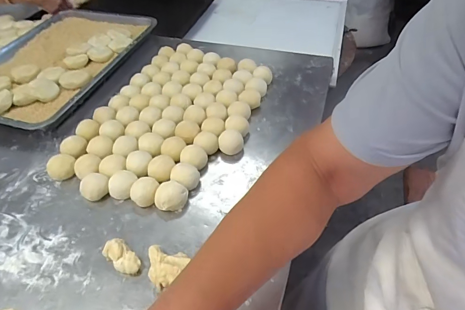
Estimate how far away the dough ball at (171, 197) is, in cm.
50.7
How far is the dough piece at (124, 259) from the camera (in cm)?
43.6
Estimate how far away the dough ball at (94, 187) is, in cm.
52.0
